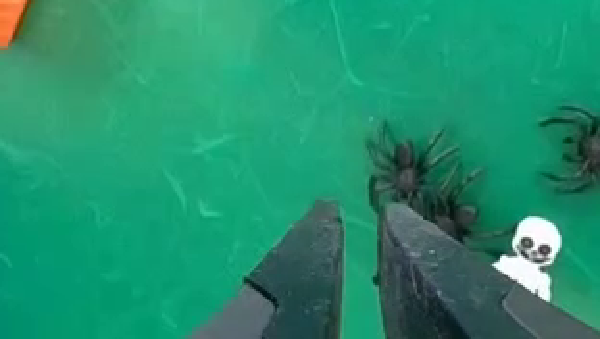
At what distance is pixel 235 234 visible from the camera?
22.1 cm

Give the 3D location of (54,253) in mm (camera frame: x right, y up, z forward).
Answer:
(-102, -35, 265)

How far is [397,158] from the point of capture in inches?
7.41

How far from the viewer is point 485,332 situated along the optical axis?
0.211 feet

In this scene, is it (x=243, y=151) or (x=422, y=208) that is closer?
(x=422, y=208)

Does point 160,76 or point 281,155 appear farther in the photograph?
point 160,76

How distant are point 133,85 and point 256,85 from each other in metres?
0.056

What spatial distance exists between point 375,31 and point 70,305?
0.168 metres

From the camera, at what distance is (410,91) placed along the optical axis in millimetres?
189

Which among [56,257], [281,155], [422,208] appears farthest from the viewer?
[56,257]

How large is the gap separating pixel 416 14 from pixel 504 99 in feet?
0.121

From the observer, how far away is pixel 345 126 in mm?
199

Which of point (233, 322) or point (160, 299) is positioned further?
point (160, 299)

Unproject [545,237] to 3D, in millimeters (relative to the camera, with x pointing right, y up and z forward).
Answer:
(66, -18, 168)

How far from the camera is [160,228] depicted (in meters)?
0.237

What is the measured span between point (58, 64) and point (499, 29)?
0.178 metres

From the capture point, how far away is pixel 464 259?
82mm

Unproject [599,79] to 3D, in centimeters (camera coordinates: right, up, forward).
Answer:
(8.0, 2.4, 16.4)

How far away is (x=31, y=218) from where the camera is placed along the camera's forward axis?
0.270m

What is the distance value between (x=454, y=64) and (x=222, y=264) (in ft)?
0.347

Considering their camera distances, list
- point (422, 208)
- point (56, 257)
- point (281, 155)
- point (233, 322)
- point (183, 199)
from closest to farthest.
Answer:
point (233, 322) → point (422, 208) → point (281, 155) → point (183, 199) → point (56, 257)

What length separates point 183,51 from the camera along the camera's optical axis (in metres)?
0.229

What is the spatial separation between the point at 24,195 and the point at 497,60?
8.05 inches
